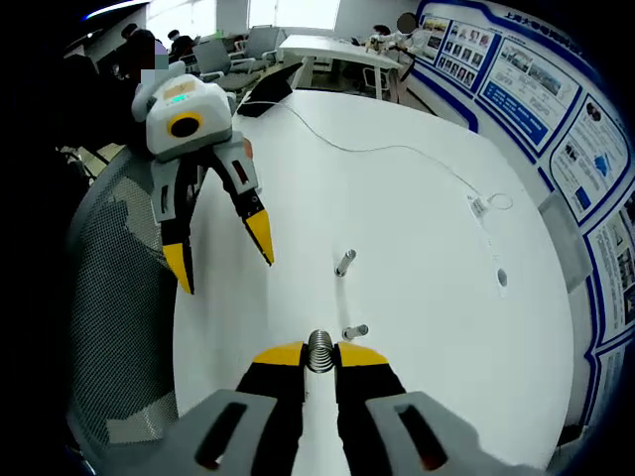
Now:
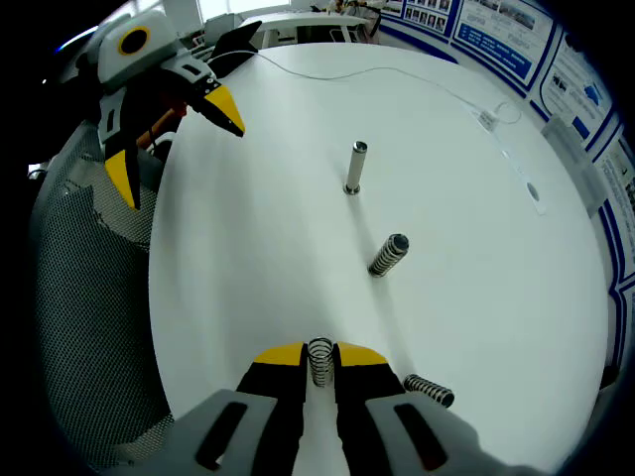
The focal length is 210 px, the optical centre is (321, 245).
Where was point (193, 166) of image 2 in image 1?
[222, 216]
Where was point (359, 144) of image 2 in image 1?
[351, 252]
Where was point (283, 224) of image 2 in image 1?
[287, 289]
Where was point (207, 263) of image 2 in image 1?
[229, 304]
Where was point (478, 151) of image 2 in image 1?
[458, 240]
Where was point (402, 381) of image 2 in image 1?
hidden
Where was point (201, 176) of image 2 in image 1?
[229, 229]
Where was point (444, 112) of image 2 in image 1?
[439, 198]
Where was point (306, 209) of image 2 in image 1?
[305, 281]
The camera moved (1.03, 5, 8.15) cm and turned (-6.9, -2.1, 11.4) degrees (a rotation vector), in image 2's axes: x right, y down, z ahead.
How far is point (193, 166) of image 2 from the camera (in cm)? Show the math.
Match in image 1: (222, 216)
Lens distortion: too large to triangulate
Depth ≈ 21.7 cm
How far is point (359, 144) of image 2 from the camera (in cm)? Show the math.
Match in image 1: (351, 252)
Lens distortion: too large to triangulate
Depth ≈ 14.8 cm
